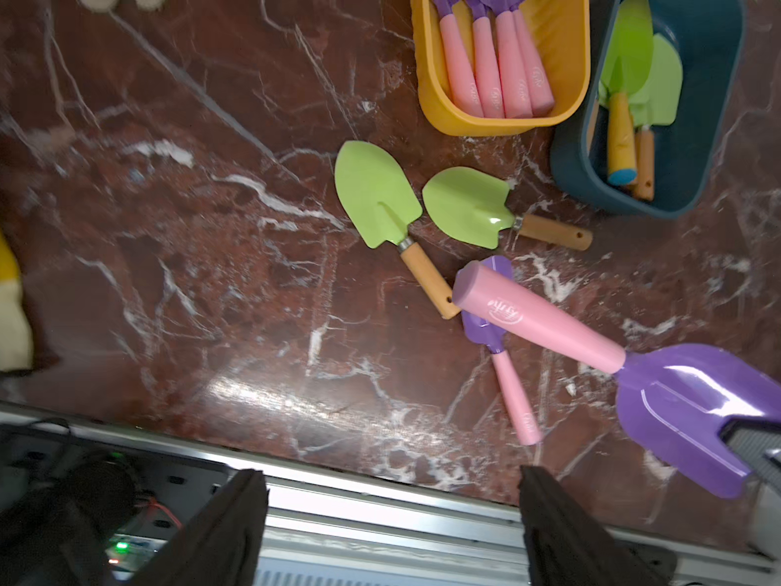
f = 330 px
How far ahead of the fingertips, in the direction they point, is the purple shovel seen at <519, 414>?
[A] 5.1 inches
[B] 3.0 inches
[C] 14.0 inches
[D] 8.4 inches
D

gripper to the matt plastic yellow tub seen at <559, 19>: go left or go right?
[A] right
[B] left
A

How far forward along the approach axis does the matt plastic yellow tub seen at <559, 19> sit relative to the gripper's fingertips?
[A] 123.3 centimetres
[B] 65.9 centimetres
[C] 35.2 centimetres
C

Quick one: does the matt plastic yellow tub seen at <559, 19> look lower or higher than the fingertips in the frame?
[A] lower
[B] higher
B

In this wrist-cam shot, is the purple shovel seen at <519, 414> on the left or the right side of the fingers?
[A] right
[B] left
A

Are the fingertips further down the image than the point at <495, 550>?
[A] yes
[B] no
B

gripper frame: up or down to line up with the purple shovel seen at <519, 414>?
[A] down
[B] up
A

